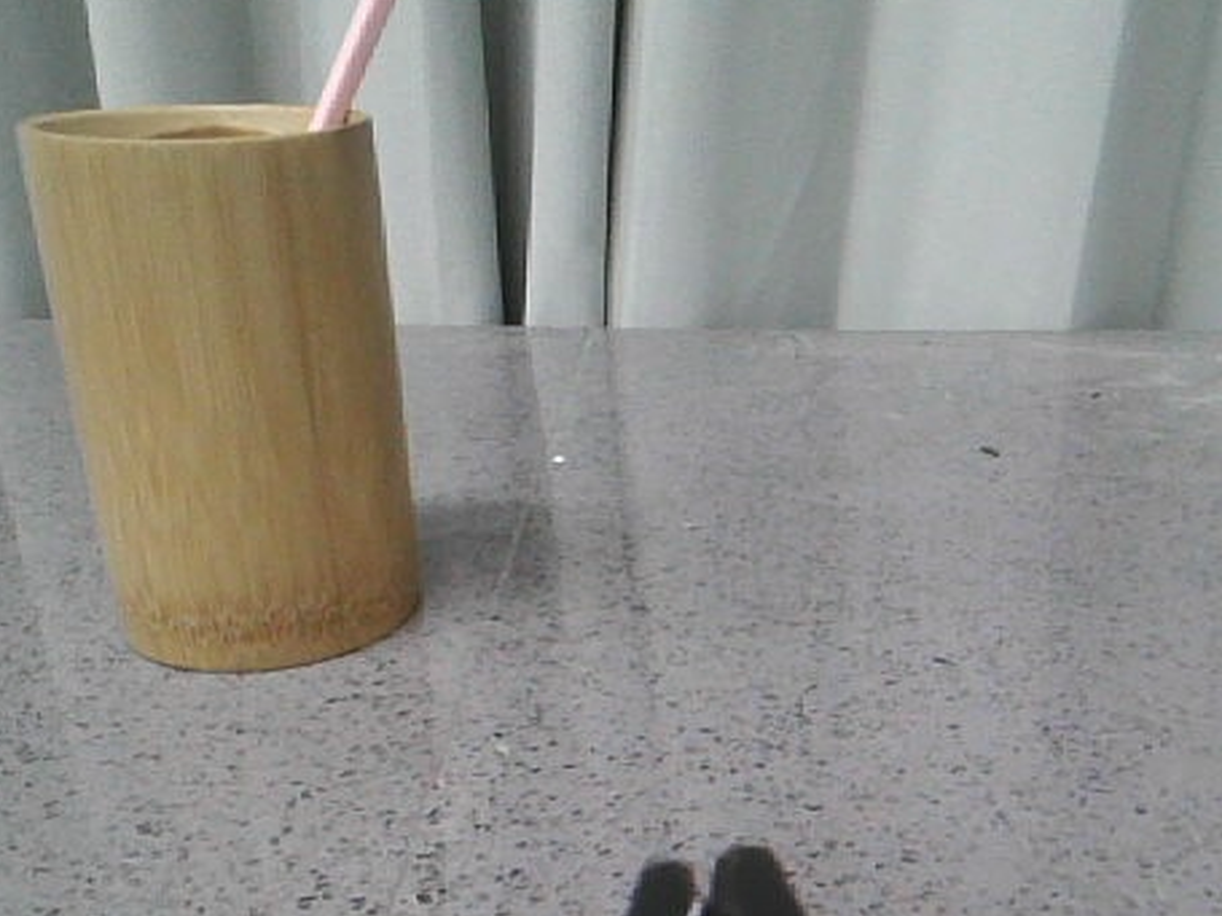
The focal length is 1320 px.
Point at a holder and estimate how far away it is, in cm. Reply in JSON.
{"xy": [229, 385], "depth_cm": 30.1}
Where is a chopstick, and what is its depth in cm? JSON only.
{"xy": [355, 52], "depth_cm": 33.4}
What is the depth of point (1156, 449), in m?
0.504
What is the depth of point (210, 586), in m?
0.323
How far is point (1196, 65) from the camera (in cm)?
64.6
